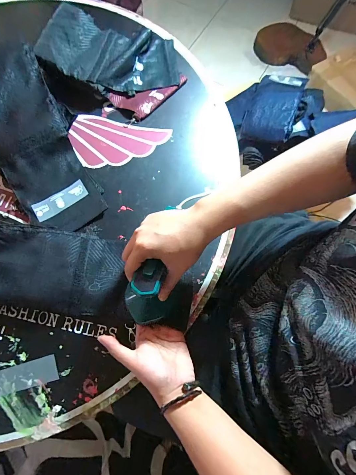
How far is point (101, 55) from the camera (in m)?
0.499
